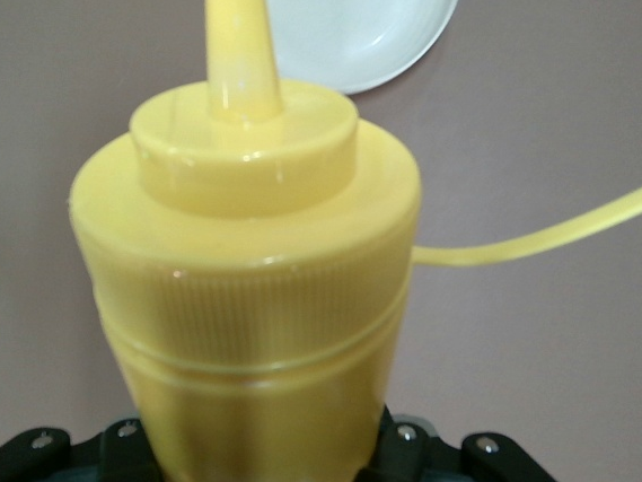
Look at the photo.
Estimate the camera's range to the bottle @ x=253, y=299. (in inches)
Somewhere near 2.4 inches.
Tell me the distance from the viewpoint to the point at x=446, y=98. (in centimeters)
Approximately 36.0 centimeters.
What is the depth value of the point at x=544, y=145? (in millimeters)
The depth is 353 millimeters.
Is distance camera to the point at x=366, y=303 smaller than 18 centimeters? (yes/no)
Yes
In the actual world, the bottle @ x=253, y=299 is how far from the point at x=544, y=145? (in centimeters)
Close to 35.9 centimeters.
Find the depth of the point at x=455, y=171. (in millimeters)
Estimated at 361 millimeters.
